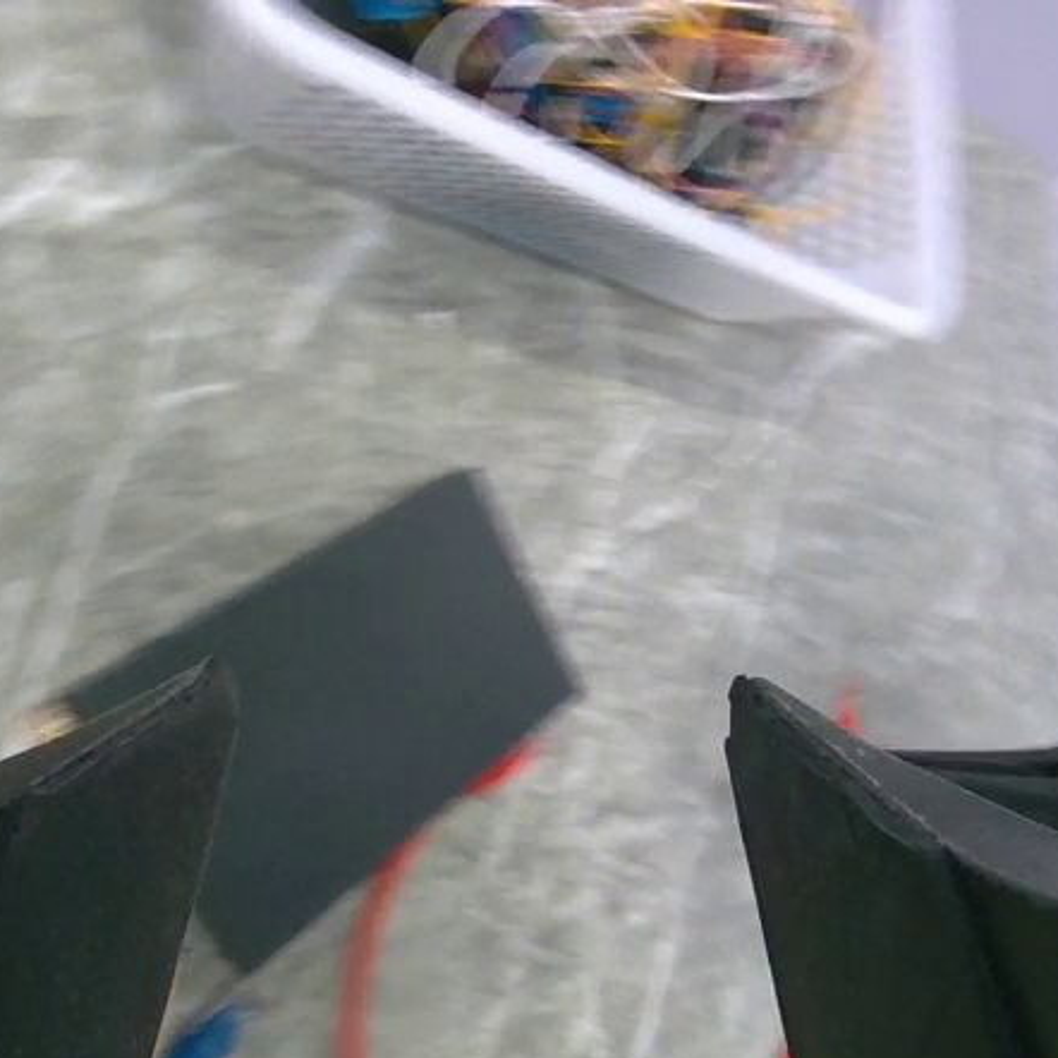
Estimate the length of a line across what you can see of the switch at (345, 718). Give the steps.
Actual size ≈ 9.7 cm
Edges: (265, 577), (410, 830)
Size in pixels = √((410 − 265)² + (830 − 577)²) = 292 px
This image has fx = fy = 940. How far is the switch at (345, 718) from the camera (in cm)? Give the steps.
Distance from the camera = focal length × actual size / size in pixels = 940 × 9.7 / 292 = 31.2 cm
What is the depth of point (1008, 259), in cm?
70.1
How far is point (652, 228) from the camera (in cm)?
30.6
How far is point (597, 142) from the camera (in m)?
0.324
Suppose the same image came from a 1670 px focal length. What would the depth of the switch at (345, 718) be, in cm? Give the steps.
Distance from the camera = focal length × actual size / size in pixels = 1670 × 9.7 / 292 = 55.5 cm
